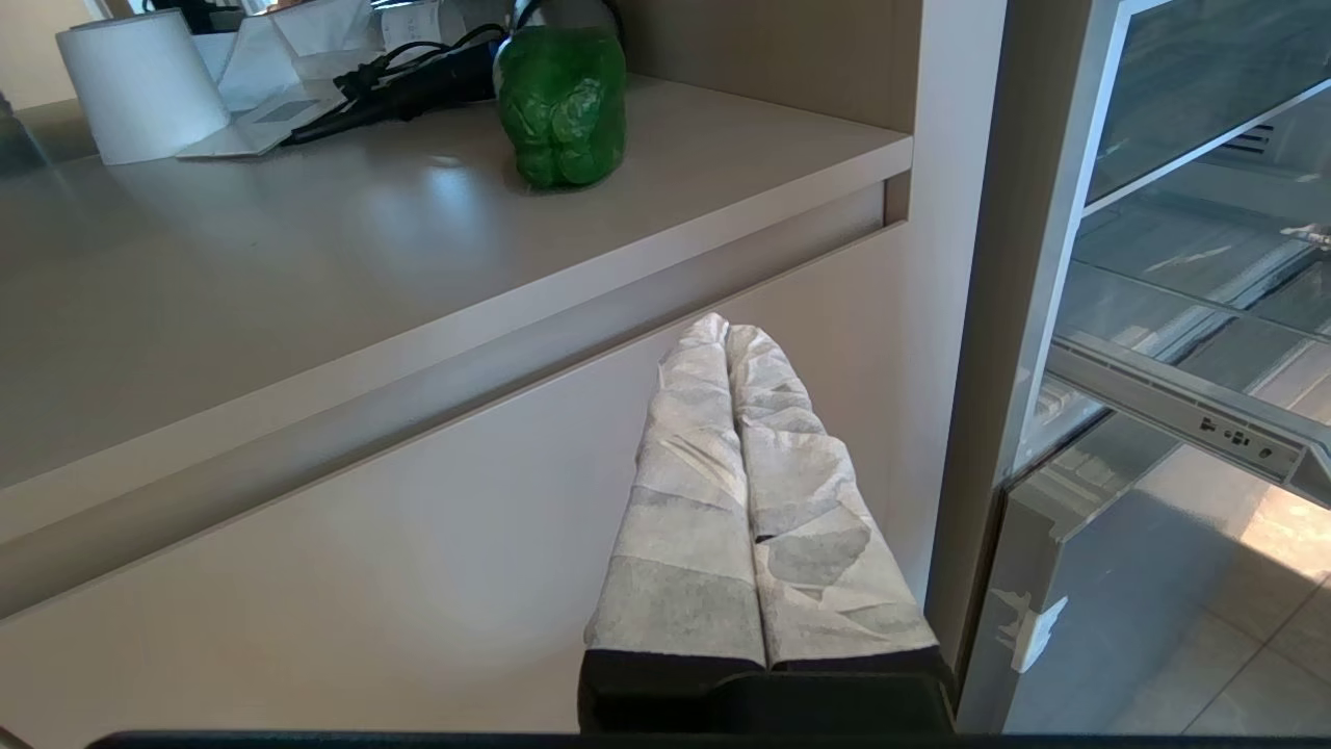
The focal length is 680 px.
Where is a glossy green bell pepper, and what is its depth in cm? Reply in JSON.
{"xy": [560, 104], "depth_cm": 33.8}
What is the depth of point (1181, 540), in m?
0.756
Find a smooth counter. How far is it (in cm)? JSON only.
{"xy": [261, 269], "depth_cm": 34.2}
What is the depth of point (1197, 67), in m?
0.536
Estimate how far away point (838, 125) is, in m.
0.401
